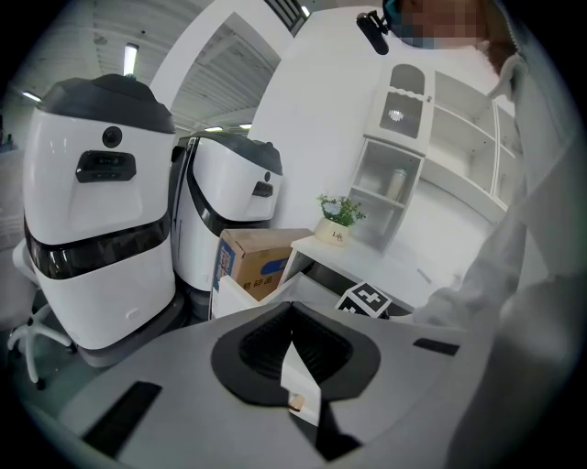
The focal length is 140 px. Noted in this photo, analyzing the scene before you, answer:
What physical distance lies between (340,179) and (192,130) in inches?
233.56

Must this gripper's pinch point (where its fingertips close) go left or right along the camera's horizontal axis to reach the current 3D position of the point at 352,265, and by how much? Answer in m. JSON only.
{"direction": "right", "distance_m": 0.164}

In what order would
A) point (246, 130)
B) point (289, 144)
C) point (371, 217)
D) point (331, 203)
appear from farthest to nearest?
point (246, 130), point (289, 144), point (371, 217), point (331, 203)

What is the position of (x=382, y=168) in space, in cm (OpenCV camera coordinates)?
(55.1, -40.8, 70.2)

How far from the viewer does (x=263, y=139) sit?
43.16 inches

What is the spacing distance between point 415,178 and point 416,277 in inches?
17.61

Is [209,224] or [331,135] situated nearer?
[209,224]

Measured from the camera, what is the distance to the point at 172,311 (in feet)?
1.63

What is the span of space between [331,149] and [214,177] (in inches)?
29.37

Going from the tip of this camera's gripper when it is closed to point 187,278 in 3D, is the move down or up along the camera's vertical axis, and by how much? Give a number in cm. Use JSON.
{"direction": "down", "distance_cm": 18.7}

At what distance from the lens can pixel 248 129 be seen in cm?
341.3

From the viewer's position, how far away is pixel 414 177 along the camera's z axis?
1.525 feet

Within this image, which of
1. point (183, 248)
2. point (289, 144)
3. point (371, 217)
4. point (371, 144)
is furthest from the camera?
point (289, 144)

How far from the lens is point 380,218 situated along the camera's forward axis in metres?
0.74

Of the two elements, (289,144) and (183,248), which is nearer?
(183,248)

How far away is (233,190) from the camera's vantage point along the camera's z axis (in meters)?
0.56

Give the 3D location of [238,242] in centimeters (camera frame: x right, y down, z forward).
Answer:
(-16.7, 2.3, 42.5)

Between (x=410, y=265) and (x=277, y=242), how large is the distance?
0.80 metres

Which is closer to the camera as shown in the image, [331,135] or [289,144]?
[331,135]

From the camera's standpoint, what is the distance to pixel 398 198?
0.57 m

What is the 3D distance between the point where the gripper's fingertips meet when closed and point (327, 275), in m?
0.59

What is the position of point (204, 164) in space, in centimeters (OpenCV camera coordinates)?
(-38.2, -31.5, 51.7)

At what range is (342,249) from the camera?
0.46m

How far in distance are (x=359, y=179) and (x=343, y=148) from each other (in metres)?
0.25

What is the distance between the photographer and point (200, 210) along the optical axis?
0.55m

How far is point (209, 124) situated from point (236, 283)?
5.66 meters

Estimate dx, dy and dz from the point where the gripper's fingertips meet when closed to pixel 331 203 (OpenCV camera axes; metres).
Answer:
(0.122, -0.154, 0.319)
